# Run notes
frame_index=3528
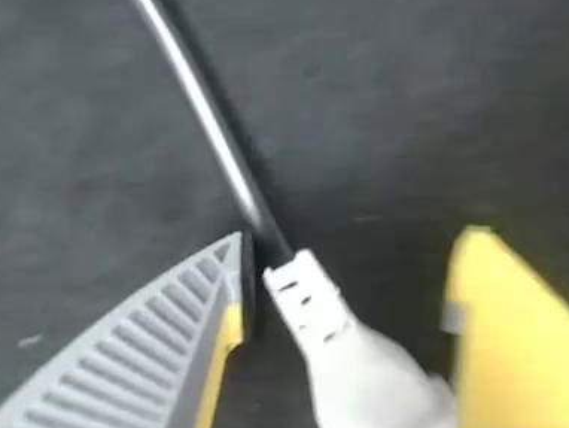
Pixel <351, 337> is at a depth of 0.097 metres.
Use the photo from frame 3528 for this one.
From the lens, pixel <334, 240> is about 0.095 metres away.
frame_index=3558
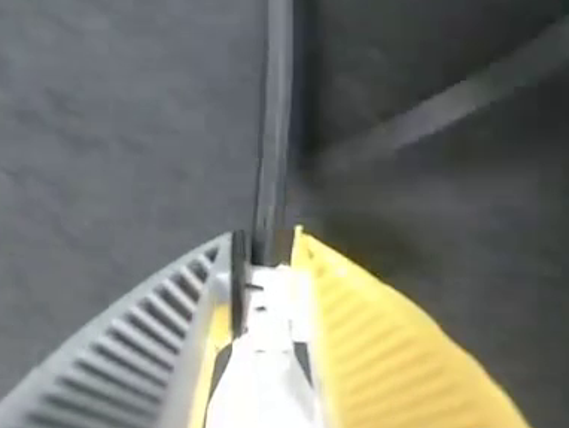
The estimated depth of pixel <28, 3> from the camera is 0.107 metres.
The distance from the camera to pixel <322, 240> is 0.139 metres.
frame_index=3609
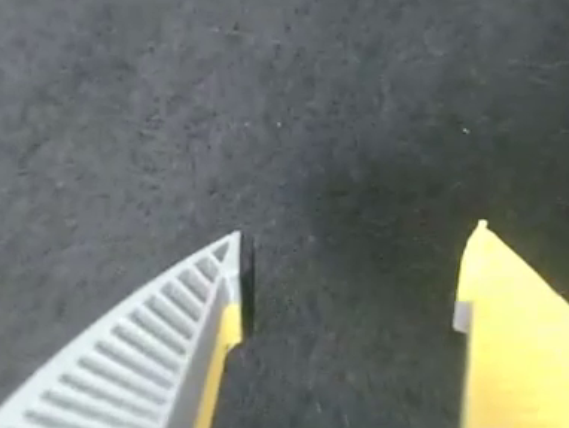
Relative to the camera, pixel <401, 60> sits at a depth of 0.138 metres.
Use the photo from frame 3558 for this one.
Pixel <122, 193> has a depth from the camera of 0.132 metres.
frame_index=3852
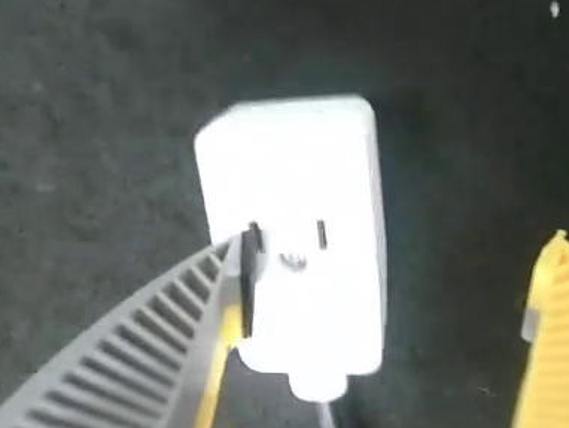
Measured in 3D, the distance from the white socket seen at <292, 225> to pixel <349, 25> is 0.036 metres.
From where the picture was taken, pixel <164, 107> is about 0.123 metres away.
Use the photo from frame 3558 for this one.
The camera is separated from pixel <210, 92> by 0.117 metres.
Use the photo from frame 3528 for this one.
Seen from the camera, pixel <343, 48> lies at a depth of 0.086 metres.
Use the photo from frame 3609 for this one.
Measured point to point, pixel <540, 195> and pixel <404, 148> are 0.031 metres apart.
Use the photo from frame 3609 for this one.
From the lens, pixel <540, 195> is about 0.147 metres away.
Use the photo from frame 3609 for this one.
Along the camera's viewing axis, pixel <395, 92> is 0.140 metres out.
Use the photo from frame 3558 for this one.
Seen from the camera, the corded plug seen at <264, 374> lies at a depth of 0.120 metres.
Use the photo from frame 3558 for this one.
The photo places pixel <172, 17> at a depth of 0.108 metres.
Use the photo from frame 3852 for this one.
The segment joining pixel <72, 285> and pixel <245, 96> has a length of 0.053 metres.
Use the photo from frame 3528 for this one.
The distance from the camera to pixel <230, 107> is 0.089 metres.
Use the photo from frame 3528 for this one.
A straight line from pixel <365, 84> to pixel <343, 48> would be 0.006 metres long.
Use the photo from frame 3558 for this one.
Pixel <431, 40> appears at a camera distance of 0.111 metres.
